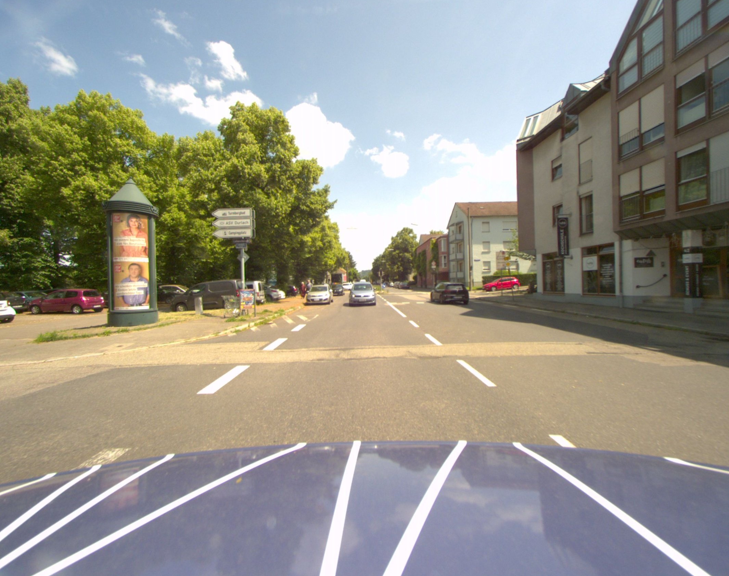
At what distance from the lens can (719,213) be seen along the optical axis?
10.3 m

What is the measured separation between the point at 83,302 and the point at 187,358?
1606cm

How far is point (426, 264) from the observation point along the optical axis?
61761 mm

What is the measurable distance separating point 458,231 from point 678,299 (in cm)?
3542

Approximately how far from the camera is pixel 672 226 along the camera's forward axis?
38.5 feet

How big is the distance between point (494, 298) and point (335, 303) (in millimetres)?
14880

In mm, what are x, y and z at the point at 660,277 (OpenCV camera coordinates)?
(12836, -443, 13846)

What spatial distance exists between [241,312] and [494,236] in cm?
3776

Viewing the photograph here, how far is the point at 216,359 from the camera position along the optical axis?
7.27 m

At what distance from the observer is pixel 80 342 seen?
30.2ft

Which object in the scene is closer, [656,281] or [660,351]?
[660,351]

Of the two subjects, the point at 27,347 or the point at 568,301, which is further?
the point at 568,301

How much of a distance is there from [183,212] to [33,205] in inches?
441

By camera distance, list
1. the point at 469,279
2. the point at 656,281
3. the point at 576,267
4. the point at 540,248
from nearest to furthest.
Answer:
the point at 656,281, the point at 576,267, the point at 540,248, the point at 469,279

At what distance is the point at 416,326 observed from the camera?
12.2 metres

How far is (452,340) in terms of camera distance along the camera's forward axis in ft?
30.2

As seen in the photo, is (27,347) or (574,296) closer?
(27,347)

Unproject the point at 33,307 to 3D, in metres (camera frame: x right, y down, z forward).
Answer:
(-19.42, 1.15, 17.83)

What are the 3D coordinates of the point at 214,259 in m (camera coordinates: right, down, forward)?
(-18.96, -3.56, 38.84)

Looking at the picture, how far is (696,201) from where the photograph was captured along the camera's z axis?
36.8 feet

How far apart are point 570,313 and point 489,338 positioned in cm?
886

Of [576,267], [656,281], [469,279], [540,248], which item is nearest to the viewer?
[656,281]

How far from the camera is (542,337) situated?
946cm
